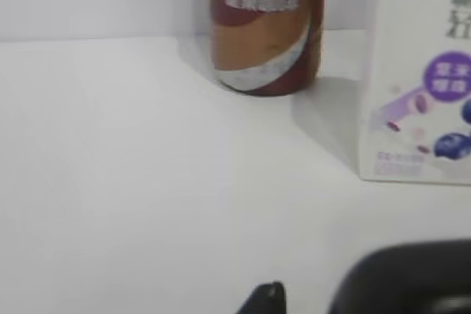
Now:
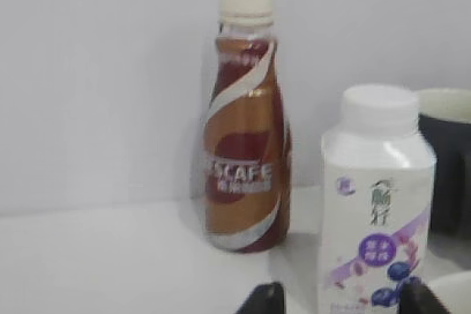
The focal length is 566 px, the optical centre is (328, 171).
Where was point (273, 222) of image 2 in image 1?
[299, 55]
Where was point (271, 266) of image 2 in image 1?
[296, 112]
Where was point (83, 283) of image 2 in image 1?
[51, 118]
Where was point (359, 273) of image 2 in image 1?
[421, 109]
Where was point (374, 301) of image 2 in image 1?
[438, 151]
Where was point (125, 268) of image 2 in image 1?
[106, 104]
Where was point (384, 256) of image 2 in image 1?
[461, 87]
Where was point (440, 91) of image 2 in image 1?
out of view
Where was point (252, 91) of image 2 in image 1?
out of view
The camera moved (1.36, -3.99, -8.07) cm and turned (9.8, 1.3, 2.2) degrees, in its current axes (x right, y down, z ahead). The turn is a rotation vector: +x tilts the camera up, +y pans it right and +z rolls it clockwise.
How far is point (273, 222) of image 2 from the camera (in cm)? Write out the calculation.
Same point in image 1: (299, 55)
Lens distortion: small
Corrected for the turn = (299, 55) rotated by (-9.8, -1.3, -2.2) degrees = (284, 155)
Parallax in y = 155 - 222 = -67 px
Pixels from centre = 155 - 171 = -16 px
Depth = (focal length * move down - pixels from centre * move ahead) / parallax = (566 * (-3.99) - (-16) * (-8.07)) / (-67) = (-2258.34 - 129.12) / (-67) = -2387.46 / (-67) = 35.6 cm
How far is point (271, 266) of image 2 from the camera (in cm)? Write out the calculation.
Same point in image 1: (296, 112)
Lens distortion: small
Corrected for the turn = (296, 112) rotated by (-9.8, -1.3, -2.2) degrees = (283, 211)
Parallax in y = 211 - 266 = -55 px
Pixels from centre = 211 - 171 = 40 px
Depth = (focal length * move down - pixels from centre * move ahead) / parallax = (566 * (-3.99) - 40 * (-8.07)) / (-55) = (-2258.34 - (-322.8)) / (-55) = -1935.54 / (-55) = 35.2 cm
